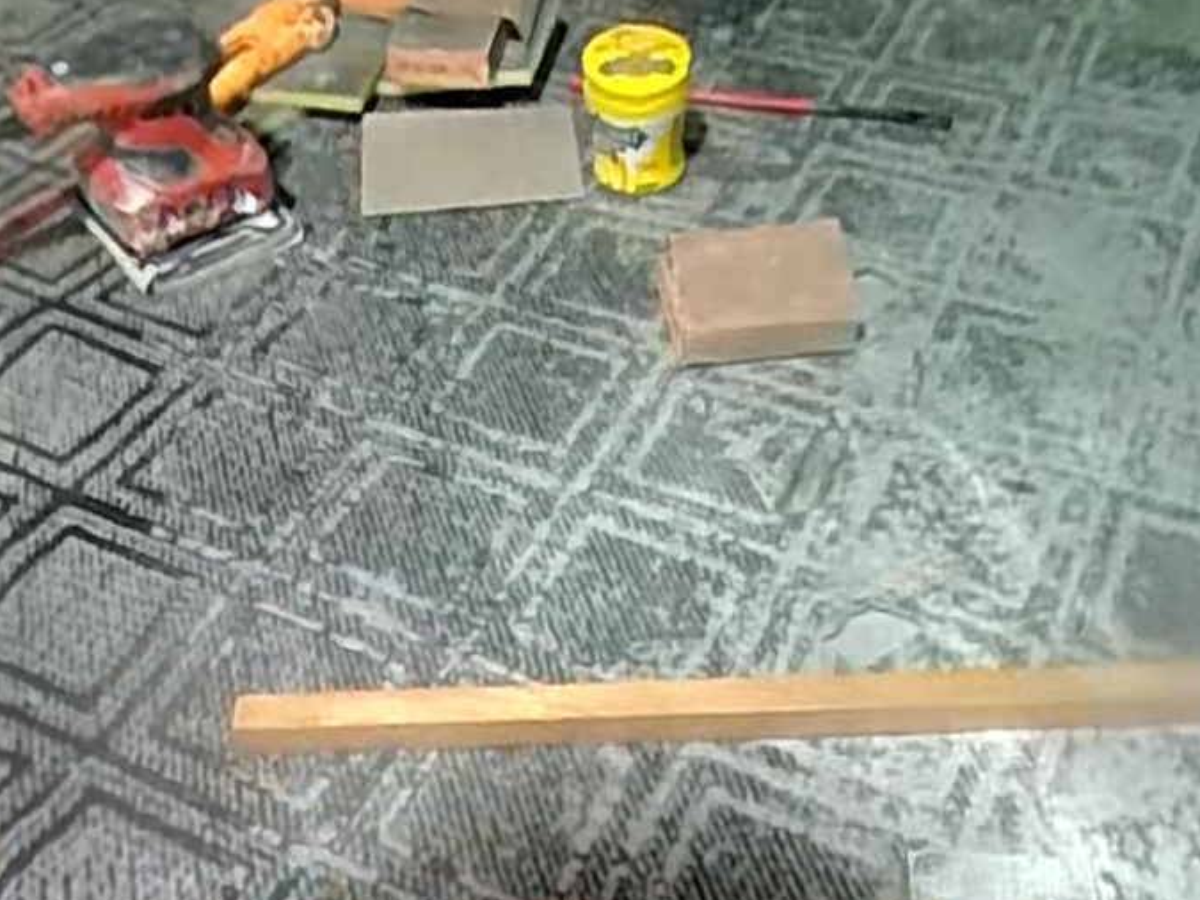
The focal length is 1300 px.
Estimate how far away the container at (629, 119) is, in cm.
78.7
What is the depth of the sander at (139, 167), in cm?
75.7
